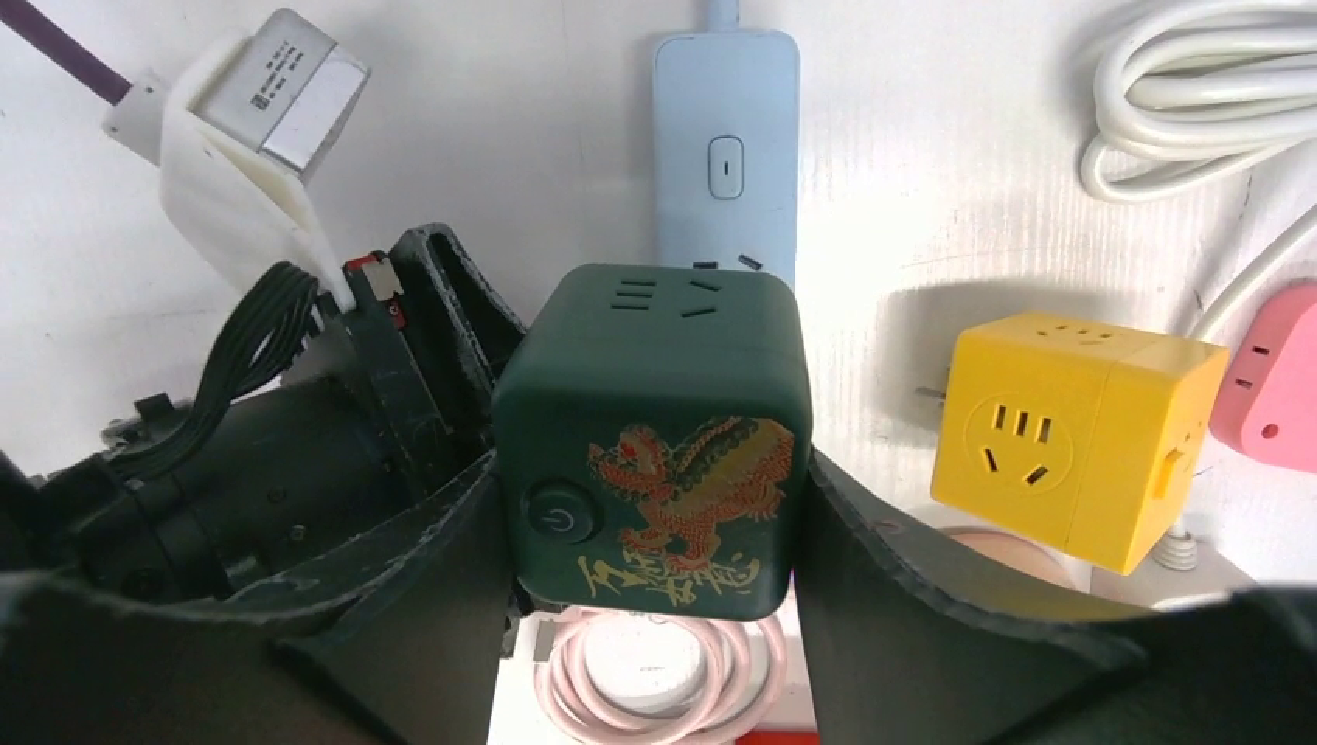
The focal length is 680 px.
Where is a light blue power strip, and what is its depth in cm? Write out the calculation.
Position in the image: (724, 148)
Opposite edges: (656, 143), (797, 143)
Size in pixels = 797 − 656 = 141 px
Real size ≈ 4.3 cm
Distance = focal length × real size / size in pixels = 680 × 4.3 / 141 = 20.7 cm
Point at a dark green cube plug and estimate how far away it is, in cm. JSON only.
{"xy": [653, 421], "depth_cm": 10.9}
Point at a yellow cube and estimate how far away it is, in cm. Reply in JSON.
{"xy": [1073, 436], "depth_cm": 18.8}
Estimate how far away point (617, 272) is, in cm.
14.9
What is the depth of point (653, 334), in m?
0.122
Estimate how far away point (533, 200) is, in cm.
23.6
